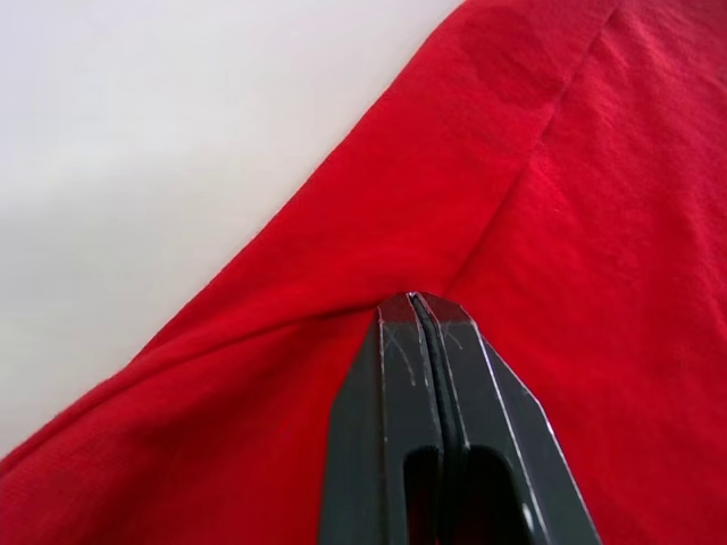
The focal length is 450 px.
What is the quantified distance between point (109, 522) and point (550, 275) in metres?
0.103

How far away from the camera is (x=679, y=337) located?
10.6 cm

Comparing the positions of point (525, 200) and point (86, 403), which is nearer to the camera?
point (86, 403)

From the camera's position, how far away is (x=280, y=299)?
0.316 feet

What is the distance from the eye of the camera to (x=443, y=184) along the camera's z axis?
0.382 feet

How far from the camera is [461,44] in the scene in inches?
5.52

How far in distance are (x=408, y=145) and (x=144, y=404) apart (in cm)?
8.9

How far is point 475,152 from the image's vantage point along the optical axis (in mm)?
123

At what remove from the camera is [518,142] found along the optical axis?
12.7cm

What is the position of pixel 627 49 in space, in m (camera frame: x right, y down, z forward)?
(0.092, -0.077, 0.154)

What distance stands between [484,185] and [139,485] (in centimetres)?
10.1

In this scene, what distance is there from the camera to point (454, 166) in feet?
0.392

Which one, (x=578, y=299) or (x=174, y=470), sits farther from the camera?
(x=578, y=299)

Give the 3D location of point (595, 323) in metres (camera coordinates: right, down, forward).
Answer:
(0.055, 0.012, 0.105)

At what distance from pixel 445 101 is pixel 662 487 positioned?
0.108 m

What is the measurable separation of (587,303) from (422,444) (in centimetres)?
7.1

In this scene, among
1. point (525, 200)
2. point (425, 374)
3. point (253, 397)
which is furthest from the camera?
point (525, 200)

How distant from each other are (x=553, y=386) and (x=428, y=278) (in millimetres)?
35

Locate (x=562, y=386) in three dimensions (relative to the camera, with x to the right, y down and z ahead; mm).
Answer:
(42, 24, 94)

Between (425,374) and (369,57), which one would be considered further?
(369,57)

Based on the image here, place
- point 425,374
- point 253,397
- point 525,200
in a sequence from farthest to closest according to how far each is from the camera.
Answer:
point 525,200 > point 253,397 > point 425,374

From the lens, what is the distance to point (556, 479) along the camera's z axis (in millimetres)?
53

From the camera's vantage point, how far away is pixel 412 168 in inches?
4.67
